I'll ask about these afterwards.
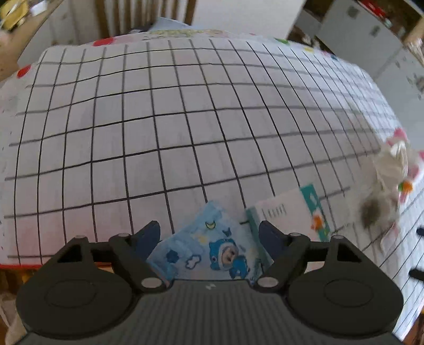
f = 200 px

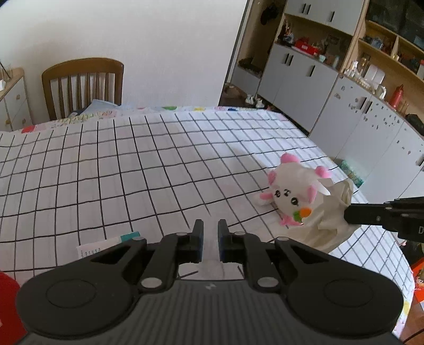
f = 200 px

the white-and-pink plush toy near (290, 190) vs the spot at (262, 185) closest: The white-and-pink plush toy near (290, 190).
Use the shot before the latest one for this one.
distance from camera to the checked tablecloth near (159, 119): 222 mm.
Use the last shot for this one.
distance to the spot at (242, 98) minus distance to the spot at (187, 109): 2180 mm.
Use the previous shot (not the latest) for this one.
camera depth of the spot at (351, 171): 254 mm.
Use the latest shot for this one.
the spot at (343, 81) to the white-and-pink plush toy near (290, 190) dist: 1972 mm.
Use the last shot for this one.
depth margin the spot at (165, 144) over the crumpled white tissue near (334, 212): 214 mm.
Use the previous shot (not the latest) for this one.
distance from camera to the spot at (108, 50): 254 mm.
